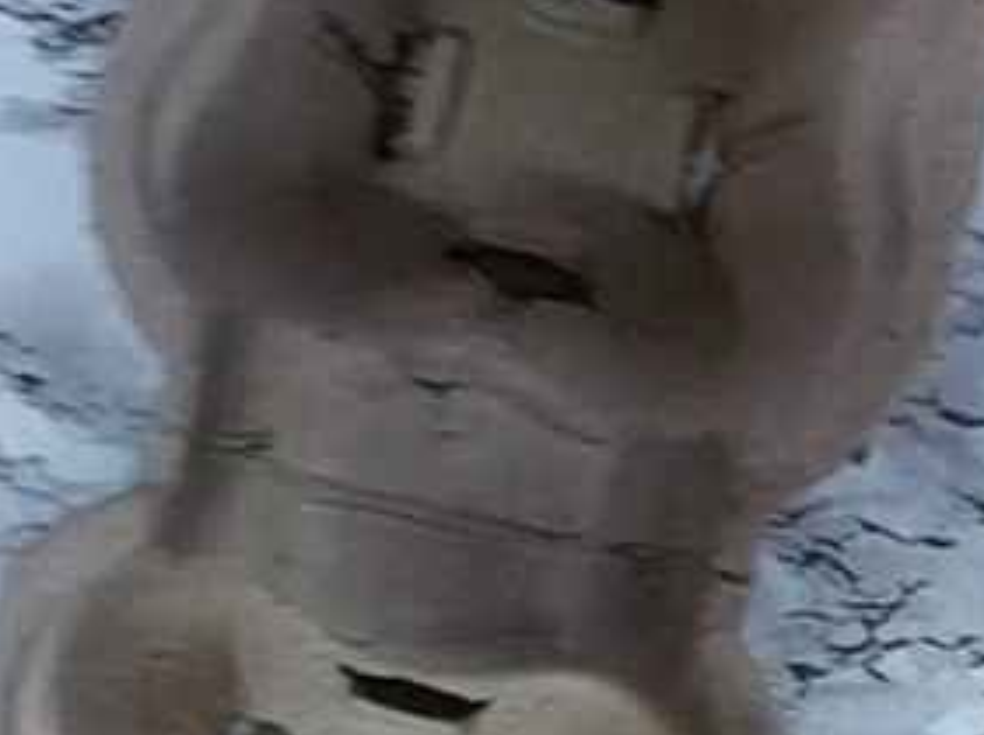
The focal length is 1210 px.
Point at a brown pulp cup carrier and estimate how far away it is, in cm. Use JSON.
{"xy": [537, 155], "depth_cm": 17.8}
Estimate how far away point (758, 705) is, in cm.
12.8
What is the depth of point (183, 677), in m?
0.157
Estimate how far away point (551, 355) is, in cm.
14.8
